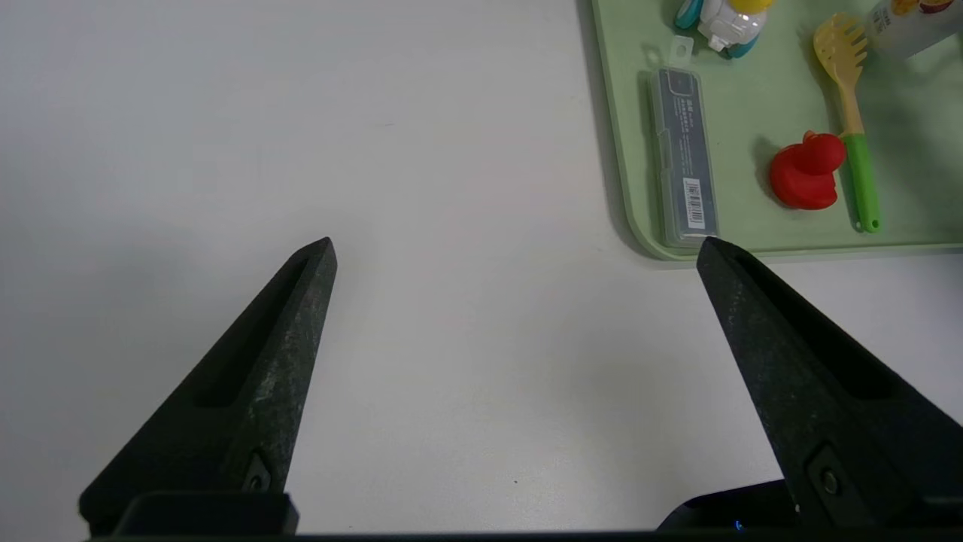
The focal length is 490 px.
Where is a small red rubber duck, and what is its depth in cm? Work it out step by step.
Location: (807, 162)
Edges: (798, 208), (814, 133)
Apparent span = √((814 - 798)² + (208 - 133)²) = 77 px
Physical span ≈ 5.1 cm
Depth = focal length · physical span / apparent span = 490 · 5.1 / 77 = 32.5 cm
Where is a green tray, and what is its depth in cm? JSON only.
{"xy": [770, 92], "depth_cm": 36.9}
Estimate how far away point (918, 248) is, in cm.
37.4
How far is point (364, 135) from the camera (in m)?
0.285
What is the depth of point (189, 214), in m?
0.254
